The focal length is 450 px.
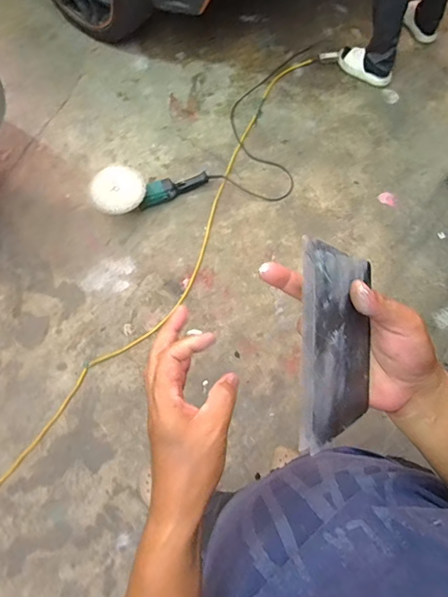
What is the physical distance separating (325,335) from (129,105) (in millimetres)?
2243

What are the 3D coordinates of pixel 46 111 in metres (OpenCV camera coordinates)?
(-0.874, -0.922, 2.210)

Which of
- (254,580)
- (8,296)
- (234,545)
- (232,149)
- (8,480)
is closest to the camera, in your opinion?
(254,580)

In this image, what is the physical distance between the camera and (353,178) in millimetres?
1918

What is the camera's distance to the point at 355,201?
1.863 meters

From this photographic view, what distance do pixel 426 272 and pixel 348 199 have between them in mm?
429

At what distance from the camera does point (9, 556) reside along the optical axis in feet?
4.607

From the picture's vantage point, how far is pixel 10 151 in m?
2.023

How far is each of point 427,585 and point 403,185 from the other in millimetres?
1858

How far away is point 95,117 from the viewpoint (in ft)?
7.174

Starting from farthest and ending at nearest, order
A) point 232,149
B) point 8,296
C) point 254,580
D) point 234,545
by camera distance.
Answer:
point 232,149 → point 8,296 → point 234,545 → point 254,580

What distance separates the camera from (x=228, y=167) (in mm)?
1972

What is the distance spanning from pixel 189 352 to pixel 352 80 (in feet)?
7.025

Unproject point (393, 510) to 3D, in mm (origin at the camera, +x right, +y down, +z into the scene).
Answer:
(136, 170, 359)

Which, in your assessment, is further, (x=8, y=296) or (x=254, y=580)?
(x=8, y=296)

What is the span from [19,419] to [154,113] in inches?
57.33

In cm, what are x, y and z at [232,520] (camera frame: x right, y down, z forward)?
(0.8, 23.2, 47.0)

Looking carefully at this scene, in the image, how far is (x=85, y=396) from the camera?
1555 mm

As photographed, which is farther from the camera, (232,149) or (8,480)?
(232,149)

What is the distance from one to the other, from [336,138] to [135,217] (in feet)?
3.152

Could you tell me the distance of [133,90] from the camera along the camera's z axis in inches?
89.81

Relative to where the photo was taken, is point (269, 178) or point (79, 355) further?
point (269, 178)

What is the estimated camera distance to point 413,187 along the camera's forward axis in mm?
1893
